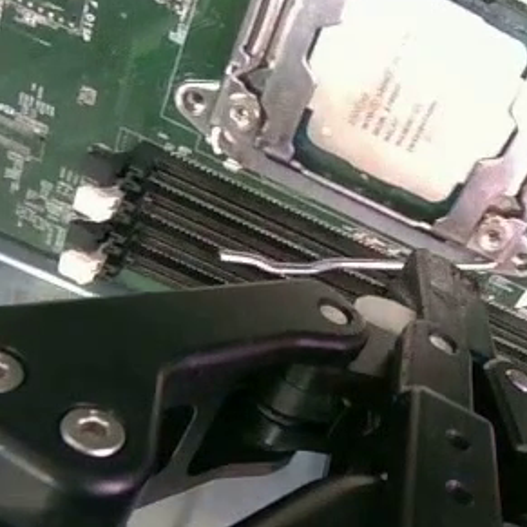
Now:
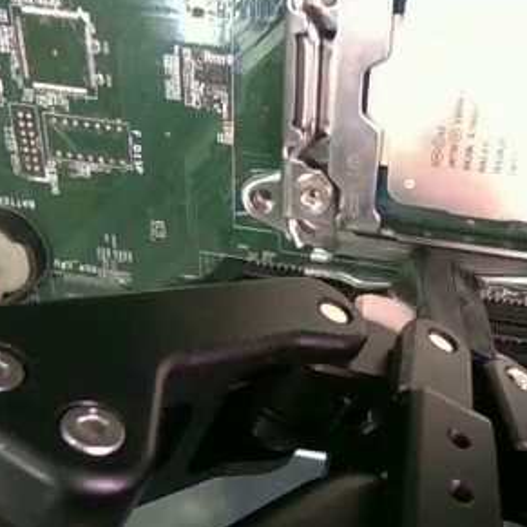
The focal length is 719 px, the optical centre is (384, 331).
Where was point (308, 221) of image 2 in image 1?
[230, 134]
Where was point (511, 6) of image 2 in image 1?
[448, 20]
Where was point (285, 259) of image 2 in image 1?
[198, 158]
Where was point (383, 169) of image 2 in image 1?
[308, 111]
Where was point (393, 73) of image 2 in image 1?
[340, 37]
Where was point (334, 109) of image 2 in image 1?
[282, 48]
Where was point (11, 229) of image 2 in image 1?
out of view
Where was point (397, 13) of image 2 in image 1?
out of view
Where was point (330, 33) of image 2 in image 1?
out of view
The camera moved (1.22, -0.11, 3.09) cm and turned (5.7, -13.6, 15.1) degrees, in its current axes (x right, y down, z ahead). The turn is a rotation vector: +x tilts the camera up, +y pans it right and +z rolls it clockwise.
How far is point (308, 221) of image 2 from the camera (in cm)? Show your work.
In image 1: (230, 134)
Lens distortion: small
Corrected for the turn = (230, 134) rotated by (-5.7, 13.6, -15.1) degrees = (368, 236)
Shift in x = 368 - 308 = 60 px
Pixels from centre = 368 - 384 = -16 px
Depth = (focal length × move right - pixels from centre × move ahead) / shift = (719 × 1.22 - (-16) × 3.09) / 60 = (877.18 - (-49.44)) / 60 = 926.62 / 60 = 15.4 cm
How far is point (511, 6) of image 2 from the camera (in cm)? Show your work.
In image 1: (448, 20)
Lens distortion: small
Corrected for the turn = (448, 20) rotated by (-5.7, 13.6, -15.1) degrees = (543, 64)
Shift in y = 64 - 6 = 58 px
Pixels from centre = 64 - 331 = -267 px
Depth = (focal length × move down - pixels from centre × move ahead) / shift = (719 × (-0.11) - (-267) × 3.09) / 58 = (-79.09 - (-825.03)) / 58 = 745.94 / 58 = 12.9 cm
